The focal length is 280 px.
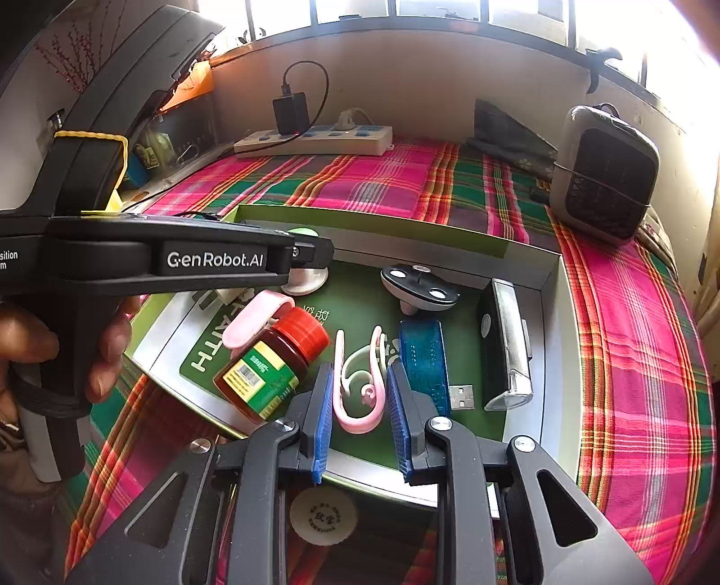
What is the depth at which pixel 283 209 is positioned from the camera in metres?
0.193

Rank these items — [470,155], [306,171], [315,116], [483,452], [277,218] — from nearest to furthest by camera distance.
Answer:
[483,452] → [277,218] → [306,171] → [470,155] → [315,116]

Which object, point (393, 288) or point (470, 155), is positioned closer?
point (393, 288)

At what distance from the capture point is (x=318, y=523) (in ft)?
0.267

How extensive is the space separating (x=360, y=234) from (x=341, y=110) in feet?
1.180

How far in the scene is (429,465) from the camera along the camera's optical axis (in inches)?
2.58

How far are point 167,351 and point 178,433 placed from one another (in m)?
0.059

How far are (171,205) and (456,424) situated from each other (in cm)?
41.6

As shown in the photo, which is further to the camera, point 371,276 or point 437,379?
point 371,276

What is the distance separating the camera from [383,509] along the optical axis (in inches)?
3.86

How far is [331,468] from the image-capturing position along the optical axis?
0.111m

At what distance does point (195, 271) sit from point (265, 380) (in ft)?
0.207

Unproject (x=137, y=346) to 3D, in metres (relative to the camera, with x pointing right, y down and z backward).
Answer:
(-0.141, 0.028, -0.134)

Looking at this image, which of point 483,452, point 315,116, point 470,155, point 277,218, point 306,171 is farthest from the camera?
point 315,116

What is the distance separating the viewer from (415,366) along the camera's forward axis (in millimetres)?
126

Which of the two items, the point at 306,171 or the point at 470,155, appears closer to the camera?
the point at 306,171

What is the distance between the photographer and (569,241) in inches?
8.16

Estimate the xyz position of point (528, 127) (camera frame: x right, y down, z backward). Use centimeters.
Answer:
(25.8, -26.5, -29.8)

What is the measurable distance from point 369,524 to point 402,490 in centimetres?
2.2

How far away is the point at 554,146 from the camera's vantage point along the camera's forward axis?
0.861 ft

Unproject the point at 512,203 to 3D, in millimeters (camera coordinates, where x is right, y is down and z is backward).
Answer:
(165, -105, -250)

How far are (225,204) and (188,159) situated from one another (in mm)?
320

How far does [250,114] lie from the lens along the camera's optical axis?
446mm
